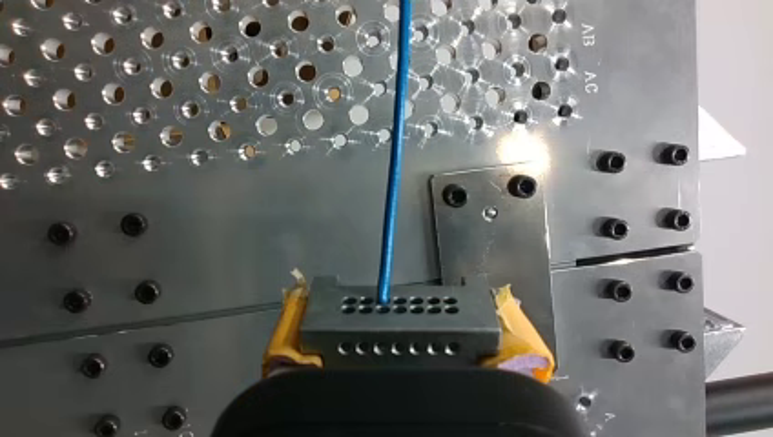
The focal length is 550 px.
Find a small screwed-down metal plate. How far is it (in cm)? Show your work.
Location: (640, 396)
Endpoints: (558, 347), (702, 344)
Span in the image = √((702 − 558)² + (347 − 344)²) = 144 px
Physical span ≈ 7.1 cm
Distance from the camera = focal length × physical span / span in the image = 550 × 7.1 / 144 = 27.1 cm
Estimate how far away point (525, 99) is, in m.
0.241
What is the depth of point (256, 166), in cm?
23.7
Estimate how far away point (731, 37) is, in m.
0.268
